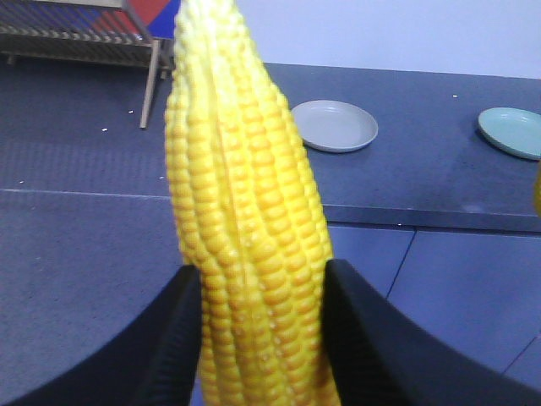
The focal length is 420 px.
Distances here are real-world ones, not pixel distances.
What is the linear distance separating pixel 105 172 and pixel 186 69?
28.19 inches

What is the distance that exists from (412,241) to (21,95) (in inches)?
36.83

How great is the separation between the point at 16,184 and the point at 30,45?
53.7 cm

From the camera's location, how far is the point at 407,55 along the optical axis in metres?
1.242

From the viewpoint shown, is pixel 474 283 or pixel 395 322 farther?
pixel 474 283

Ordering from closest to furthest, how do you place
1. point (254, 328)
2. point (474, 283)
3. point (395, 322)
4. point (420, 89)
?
point (395, 322) → point (254, 328) → point (474, 283) → point (420, 89)

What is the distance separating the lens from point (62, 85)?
1.043 metres

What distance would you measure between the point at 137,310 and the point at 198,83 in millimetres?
514

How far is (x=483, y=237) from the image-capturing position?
0.825 metres

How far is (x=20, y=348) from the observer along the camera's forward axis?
52.3 cm

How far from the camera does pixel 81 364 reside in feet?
0.228

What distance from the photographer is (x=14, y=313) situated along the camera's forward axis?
1.942 ft

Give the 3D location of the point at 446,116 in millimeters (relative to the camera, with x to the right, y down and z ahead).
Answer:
(472, -177, 1057)

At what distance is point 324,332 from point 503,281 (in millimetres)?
951

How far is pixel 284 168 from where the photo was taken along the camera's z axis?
0.111 meters

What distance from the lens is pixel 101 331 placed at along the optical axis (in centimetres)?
55.1

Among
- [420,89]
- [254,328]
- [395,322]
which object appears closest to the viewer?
[395,322]

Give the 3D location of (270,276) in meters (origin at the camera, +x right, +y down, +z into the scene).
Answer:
(0.003, 0.023, 0.107)

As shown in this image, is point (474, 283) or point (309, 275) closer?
point (309, 275)

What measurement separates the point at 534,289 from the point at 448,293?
0.178 m

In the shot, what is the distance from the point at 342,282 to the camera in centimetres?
10.1

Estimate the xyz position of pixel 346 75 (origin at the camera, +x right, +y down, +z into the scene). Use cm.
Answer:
(24.6, -31.7, 119.4)

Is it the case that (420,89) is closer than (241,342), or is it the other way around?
(241,342)
